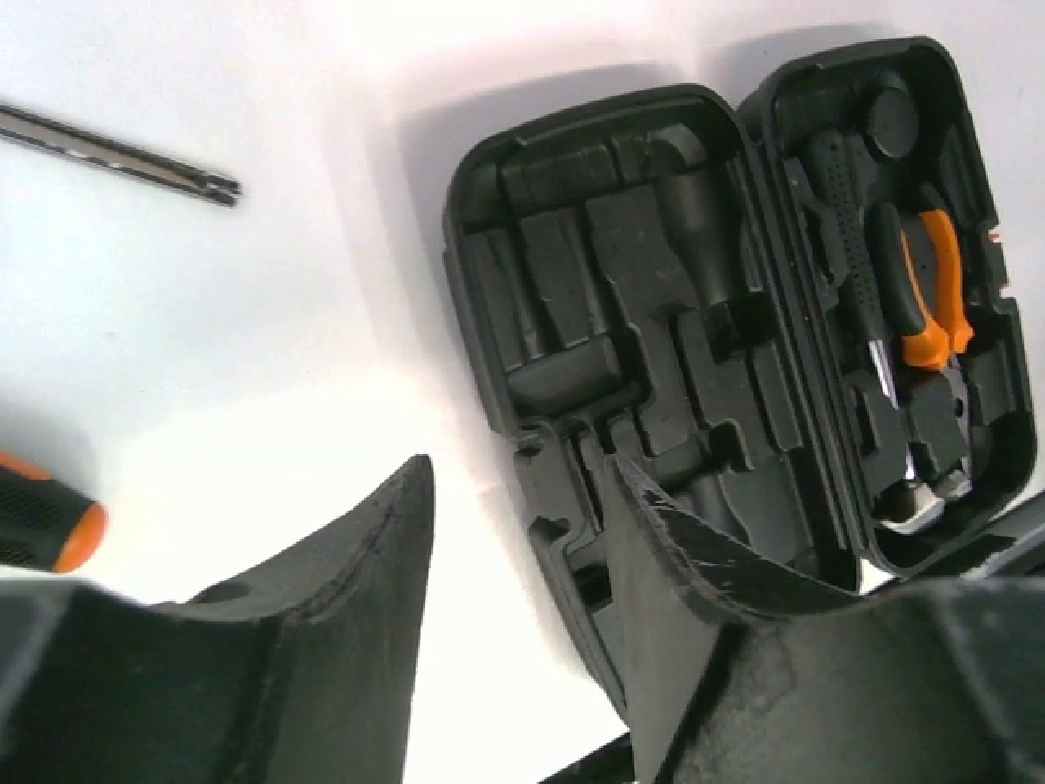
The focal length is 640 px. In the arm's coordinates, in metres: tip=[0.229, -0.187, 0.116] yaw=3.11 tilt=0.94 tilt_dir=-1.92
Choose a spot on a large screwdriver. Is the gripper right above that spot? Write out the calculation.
Large screwdriver: at (825, 155)
Going straight down, the gripper lands at: (413, 442)
Error right in the image ≈ 0.195 m
Error up in the image ≈ 0.131 m
Image right, in the arm's axes = (cos(yaw), sin(yaw)) = (cos(3.11), sin(3.11)) = (-1.000, 0.032)
Image up, in the arm's axes = (-sin(yaw), cos(yaw)) = (-0.032, -1.000)
Move = error right · image right + error up · image up = 0.195 · (-1.000, 0.032) + 0.131 · (-0.032, -1.000) = (-0.199, -0.125) m
Target = tip + move = (0.229, -0.187) + (-0.199, -0.125) = (0.030, -0.312) m
Distance to move = √((-0.199)² + (-0.125)²) = 0.235 m
Lined up (within 0.02 m)? 0.235 ≥ 0.02, so no
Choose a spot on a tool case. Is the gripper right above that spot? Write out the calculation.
Tool case: at (650, 257)
Going straight down, the gripper lands at: (413, 442)
Error right in the image ≈ 0.093 m
Error up in the image ≈ 0.074 m
Image right, in the arm's axes = (cos(yaw), sin(yaw)) = (cos(3.11), sin(3.11)) = (-1.000, 0.032)
Image up, in the arm's axes = (-sin(yaw), cos(yaw)) = (-0.032, -1.000)
Move = error right · image right + error up · image up = 0.093 · (-1.000, 0.032) + 0.074 · (-0.032, -1.000) = (-0.095, -0.071) m
Target = tip + move = (0.229, -0.187) + (-0.095, -0.071) = (0.134, -0.258) m
Distance to move = √((-0.095)² + (-0.071)²) = 0.119 m
Lined up (within 0.02 m)? 0.119 ≥ 0.02, so no
